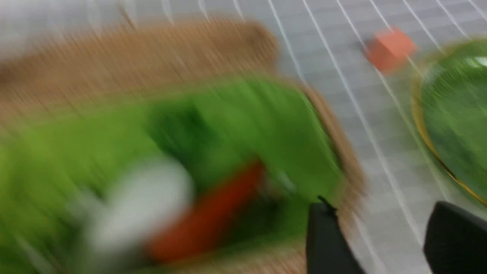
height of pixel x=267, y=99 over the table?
around 0.074 m

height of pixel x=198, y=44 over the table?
around 0.016 m

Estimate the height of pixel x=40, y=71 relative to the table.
around 0.023 m

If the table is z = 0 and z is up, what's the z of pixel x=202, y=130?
around 0.042 m

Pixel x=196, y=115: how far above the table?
around 0.048 m

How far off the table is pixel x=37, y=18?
around 0.000 m

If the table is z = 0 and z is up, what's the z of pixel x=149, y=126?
around 0.046 m

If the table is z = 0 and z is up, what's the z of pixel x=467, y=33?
around 0.000 m

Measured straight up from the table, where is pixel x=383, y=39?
around 0.033 m

